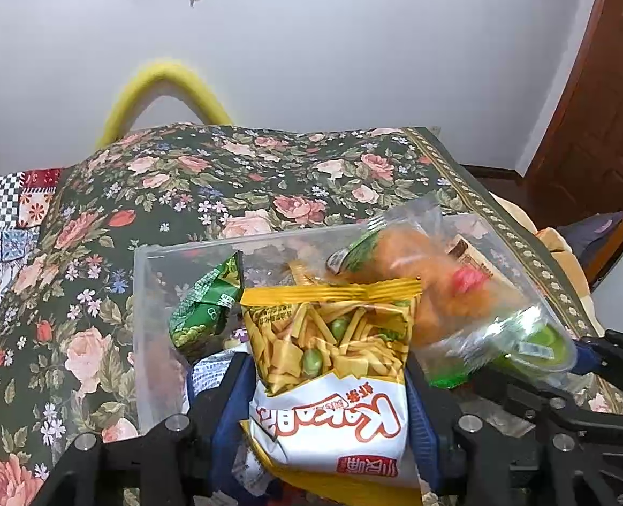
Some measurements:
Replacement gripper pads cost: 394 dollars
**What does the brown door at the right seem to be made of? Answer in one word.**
Wood

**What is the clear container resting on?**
The clear container is resting on a dark green floral cloth.

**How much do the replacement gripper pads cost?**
The replacement gripper pads cost 394 dollars.

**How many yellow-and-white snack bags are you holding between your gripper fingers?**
Just one.

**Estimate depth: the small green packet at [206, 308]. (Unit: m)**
0.167 meters

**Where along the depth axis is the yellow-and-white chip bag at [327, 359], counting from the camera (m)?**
0.101 meters

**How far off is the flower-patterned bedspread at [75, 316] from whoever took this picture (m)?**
0.205 meters

